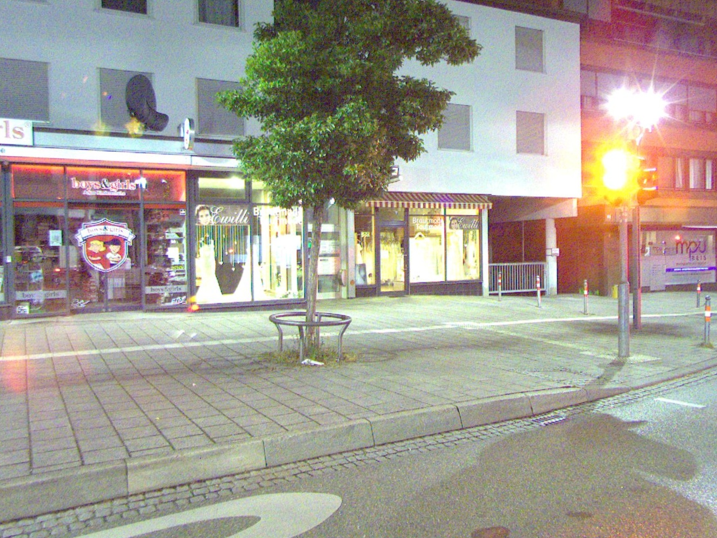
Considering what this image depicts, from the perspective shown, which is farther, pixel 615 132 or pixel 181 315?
pixel 181 315

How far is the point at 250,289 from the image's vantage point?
13.4 m

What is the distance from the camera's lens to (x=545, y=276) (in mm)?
21896

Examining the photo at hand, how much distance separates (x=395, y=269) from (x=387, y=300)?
4.33 meters

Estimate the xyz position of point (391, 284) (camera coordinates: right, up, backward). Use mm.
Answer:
(1175, -531, -19323)

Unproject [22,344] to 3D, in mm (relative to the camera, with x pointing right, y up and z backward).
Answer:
(-4900, -1058, -7599)

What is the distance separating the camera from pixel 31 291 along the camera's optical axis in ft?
33.9

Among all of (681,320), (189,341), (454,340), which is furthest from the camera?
(681,320)

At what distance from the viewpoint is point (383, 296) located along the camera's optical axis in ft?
53.7

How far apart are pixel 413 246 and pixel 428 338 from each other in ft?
33.0

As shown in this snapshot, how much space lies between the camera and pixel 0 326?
9000 mm

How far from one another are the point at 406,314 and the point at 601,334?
3987 mm

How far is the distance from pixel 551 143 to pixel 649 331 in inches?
417

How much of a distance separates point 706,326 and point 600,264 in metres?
10.0

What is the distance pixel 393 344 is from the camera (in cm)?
858

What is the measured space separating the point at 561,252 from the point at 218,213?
1633 centimetres

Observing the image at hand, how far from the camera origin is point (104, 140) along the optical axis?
10.2m

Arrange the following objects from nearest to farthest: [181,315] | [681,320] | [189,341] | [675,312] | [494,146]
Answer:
[189,341]
[181,315]
[681,320]
[675,312]
[494,146]

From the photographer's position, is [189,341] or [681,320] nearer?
[189,341]

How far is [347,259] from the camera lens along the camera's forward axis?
662 inches

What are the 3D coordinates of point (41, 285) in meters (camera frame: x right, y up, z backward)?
(-7.65, -0.39, -12.55)

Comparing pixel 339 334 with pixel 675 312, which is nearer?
pixel 339 334

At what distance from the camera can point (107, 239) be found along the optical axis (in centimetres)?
1104
